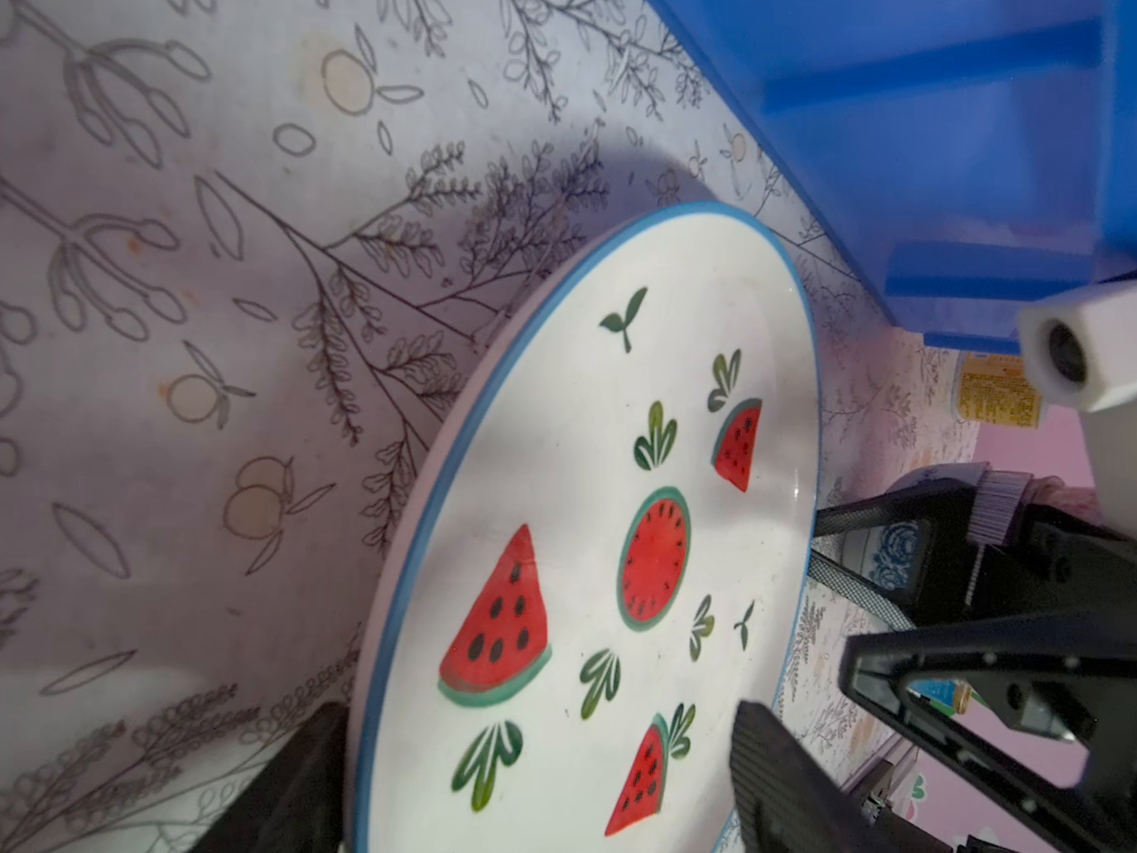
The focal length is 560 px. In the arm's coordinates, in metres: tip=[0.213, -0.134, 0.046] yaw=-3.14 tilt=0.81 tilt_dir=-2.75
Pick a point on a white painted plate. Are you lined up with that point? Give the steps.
White painted plate: pixel (500, 726)
Spot straight below the gripper: (456, 670)
Offset right in the image: about 0.013 m
Offset up in the image: about -0.020 m
Image right, in the arm's axes = (cos(yaw), sin(yaw)) = (cos(-3.14), sin(-3.14)) = (-1.000, -0.002)
Image up, in the arm's axes = (-sin(yaw), cos(yaw)) = (0.002, -1.000)
Move = offset right * image right + offset up * image up = 0.013 * (-1.000, -0.002) + (-0.020) * (0.002, -1.000) = (-0.013, 0.020) m
Goal = tip + move = (0.213, -0.134) + (-0.013, 0.020) = (0.200, -0.114) m
Length of the move = sqrt((-0.013)^2 + 0.020^2) = 0.024 m
Lined up (within 0.02 m)? 0.024 >= 0.02, so no
